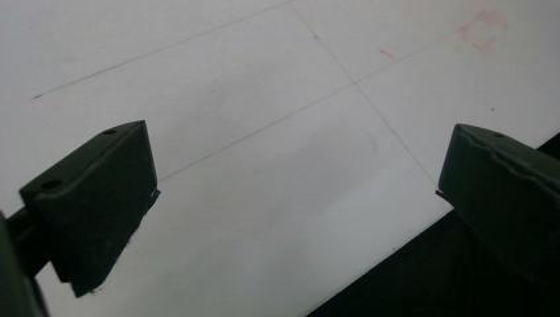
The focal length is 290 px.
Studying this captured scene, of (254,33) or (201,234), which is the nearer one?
(201,234)

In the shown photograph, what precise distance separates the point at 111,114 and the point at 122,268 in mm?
96

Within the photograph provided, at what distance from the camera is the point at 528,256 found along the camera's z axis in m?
0.06

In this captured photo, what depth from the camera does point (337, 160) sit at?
0.605ft

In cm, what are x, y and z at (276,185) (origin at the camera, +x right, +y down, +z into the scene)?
(-0.1, 1.7, 17.4)

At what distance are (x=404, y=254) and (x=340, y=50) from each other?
0.497 feet

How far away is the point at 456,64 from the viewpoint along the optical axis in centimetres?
22.5

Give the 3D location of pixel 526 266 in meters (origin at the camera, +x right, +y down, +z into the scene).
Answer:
(0.053, 0.023, 0.061)

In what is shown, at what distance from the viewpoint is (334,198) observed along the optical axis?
0.17 metres

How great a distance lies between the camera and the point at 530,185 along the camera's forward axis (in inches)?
2.30

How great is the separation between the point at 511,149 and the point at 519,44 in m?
0.24

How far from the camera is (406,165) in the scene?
0.19 metres

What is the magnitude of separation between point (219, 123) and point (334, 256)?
0.11 meters

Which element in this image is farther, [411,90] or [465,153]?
[411,90]

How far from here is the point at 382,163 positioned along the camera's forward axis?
18.6cm

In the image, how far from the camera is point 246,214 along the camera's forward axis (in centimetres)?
16.6

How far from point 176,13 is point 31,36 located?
0.330 ft

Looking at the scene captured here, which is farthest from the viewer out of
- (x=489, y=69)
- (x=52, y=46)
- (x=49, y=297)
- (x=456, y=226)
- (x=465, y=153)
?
(x=489, y=69)

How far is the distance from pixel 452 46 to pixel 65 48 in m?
0.29

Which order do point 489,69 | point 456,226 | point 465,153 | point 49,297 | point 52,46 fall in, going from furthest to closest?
point 489,69, point 52,46, point 456,226, point 49,297, point 465,153

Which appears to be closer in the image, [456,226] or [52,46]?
[456,226]

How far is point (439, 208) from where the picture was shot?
0.586 feet

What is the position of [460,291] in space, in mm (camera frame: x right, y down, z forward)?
(105, 77, 164)
